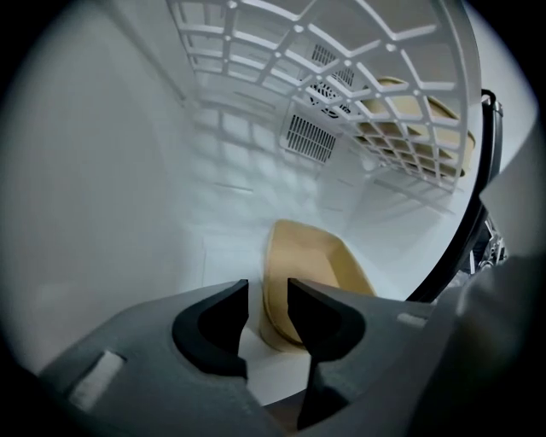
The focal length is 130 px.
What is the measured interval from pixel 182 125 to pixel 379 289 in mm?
381

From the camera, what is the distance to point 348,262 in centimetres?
14.2

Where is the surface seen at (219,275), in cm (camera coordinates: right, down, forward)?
(-5.5, 6.5, 12.9)

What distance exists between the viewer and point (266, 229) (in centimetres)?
21.9

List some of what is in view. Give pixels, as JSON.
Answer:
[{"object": "fridge", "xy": [111, 171]}]

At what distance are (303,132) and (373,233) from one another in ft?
0.803

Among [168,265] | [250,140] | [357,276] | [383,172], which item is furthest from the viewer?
[383,172]

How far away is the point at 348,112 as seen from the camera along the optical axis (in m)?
0.105

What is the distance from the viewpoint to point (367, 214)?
0.250m

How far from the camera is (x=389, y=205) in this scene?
0.674 feet

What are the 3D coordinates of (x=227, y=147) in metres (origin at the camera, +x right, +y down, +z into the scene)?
(-0.054, -0.088, 0.148)

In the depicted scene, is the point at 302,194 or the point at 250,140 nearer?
the point at 250,140

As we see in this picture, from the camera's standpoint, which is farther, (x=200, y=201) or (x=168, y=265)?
(x=200, y=201)

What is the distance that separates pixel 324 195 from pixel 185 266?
0.246 metres

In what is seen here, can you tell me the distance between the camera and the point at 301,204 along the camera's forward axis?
0.225 meters

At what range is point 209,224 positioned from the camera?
0.182 meters

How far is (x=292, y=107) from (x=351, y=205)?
241 millimetres

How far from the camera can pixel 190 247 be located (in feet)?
0.479
